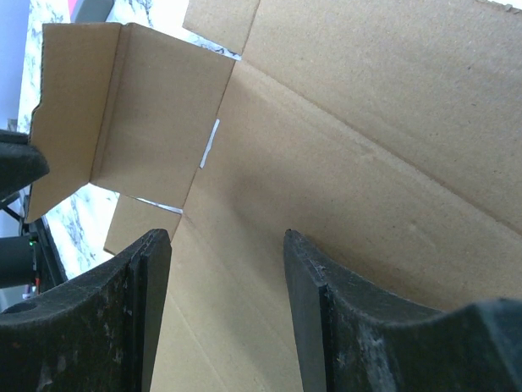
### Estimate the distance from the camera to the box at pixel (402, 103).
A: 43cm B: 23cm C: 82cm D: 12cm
D

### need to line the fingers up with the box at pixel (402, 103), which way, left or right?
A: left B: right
B

